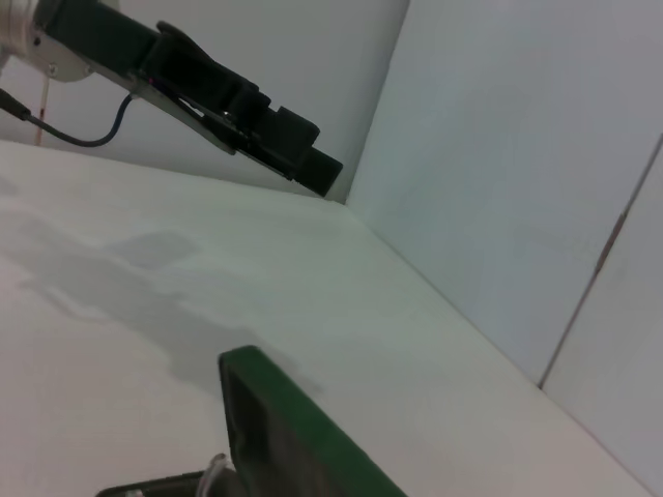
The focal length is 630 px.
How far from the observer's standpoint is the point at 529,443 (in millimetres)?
459

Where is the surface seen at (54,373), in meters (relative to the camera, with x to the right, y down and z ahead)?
(-0.164, 0.071, 0.365)

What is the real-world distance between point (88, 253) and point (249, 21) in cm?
32.8

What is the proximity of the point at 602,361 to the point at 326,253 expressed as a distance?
0.978ft

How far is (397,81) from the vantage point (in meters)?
0.746

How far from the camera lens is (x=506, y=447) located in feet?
1.459

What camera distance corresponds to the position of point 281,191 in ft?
2.679

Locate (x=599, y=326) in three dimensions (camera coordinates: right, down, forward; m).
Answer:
(0.200, 0.059, 0.486)

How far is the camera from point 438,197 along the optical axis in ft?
2.147

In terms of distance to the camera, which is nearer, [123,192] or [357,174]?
[123,192]

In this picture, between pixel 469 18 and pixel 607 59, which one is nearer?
pixel 607 59

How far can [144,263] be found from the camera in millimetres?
527

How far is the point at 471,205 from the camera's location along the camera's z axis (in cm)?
61.1

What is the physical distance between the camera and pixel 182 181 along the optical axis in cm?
73.5

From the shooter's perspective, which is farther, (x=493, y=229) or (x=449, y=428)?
(x=493, y=229)

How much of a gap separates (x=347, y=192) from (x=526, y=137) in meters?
0.306

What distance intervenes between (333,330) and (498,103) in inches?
10.66

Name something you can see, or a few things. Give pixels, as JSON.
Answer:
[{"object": "green lid", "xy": [301, 436]}]
